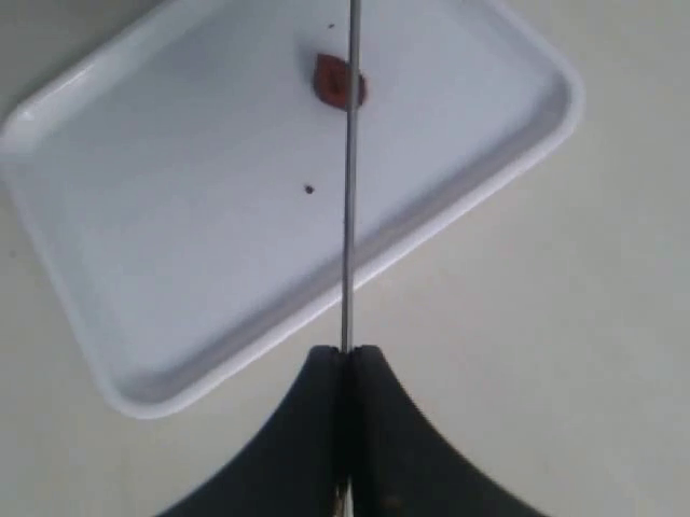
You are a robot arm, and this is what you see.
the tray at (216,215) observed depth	25.8 centimetres
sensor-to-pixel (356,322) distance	23.3 centimetres
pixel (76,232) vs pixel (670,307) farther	Pixel (76,232)
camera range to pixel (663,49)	24.1 centimetres
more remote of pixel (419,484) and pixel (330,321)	Pixel (330,321)
